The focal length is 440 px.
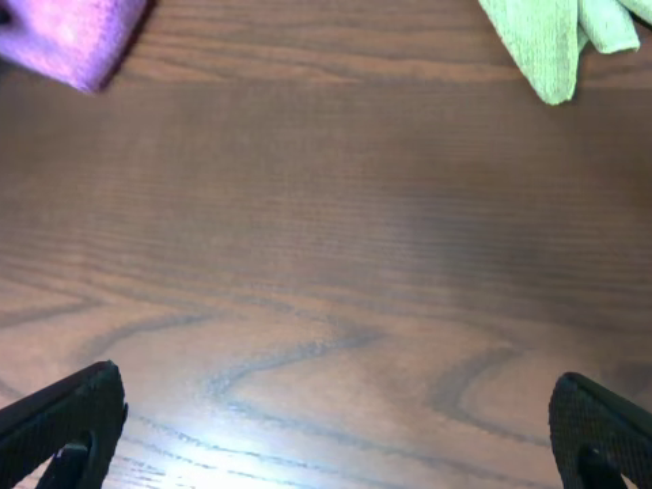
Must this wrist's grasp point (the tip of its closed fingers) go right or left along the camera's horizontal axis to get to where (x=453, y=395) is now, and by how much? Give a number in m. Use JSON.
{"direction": "right", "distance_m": 0.072}

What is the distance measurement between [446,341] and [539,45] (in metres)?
0.20

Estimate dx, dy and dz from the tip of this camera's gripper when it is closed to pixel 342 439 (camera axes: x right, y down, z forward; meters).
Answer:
(0.008, 0.080, 0.163)

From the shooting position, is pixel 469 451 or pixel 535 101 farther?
pixel 535 101

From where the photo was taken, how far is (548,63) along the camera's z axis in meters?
0.28

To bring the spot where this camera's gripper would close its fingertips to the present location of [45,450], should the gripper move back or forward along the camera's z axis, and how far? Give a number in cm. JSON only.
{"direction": "back", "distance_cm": 2.2}

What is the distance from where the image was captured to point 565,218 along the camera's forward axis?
0.27 meters

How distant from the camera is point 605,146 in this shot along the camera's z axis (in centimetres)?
28.0

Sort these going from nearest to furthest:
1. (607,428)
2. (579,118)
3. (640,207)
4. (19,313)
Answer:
(607,428), (640,207), (579,118), (19,313)

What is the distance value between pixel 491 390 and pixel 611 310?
3.36 inches

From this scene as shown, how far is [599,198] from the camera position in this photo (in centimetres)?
27.1

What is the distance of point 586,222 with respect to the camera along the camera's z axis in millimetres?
269

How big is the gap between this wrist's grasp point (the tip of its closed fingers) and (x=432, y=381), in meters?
0.18

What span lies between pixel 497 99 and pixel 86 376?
29.8 cm

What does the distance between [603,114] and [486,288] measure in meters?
0.14

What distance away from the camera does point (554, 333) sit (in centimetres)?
25.5

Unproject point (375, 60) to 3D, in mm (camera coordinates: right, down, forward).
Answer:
(37, -136, 324)

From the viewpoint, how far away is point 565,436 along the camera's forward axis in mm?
85

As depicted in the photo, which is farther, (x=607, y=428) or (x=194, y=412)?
(x=194, y=412)

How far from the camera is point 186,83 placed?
34.6 centimetres

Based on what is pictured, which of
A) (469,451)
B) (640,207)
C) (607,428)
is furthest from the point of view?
(640,207)

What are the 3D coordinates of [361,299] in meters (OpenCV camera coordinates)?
(0.023, 0.035, 0.279)

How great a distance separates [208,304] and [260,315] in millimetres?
37

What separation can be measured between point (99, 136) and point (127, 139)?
24 mm

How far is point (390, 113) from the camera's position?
31.1cm

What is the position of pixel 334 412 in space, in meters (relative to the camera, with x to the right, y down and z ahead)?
(0.005, 0.100, 0.263)

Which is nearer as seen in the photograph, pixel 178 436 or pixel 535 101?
pixel 178 436
